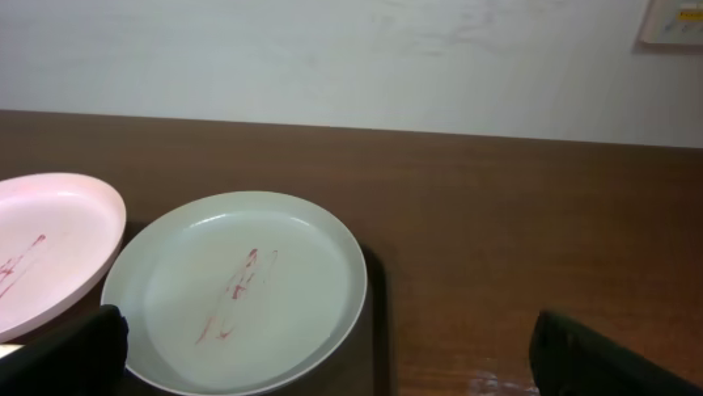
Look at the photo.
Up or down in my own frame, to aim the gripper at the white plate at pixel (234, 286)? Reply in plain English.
In the tool frame, pointing straight at the white plate at pixel (234, 286) requires the gripper to move down.
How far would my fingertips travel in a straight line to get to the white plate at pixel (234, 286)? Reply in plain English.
Straight-line range from the fingertips to the white plate at pixel (234, 286): 9.6 in.
